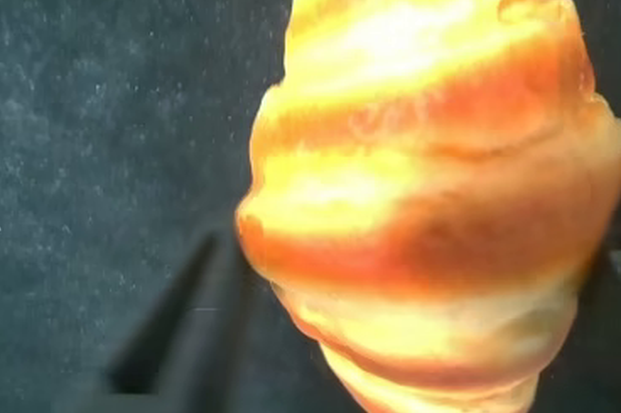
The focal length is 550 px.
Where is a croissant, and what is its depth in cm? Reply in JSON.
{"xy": [424, 194], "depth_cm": 8.6}
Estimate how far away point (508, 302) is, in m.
0.097
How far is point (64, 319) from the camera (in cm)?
15.2
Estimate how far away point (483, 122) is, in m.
0.085
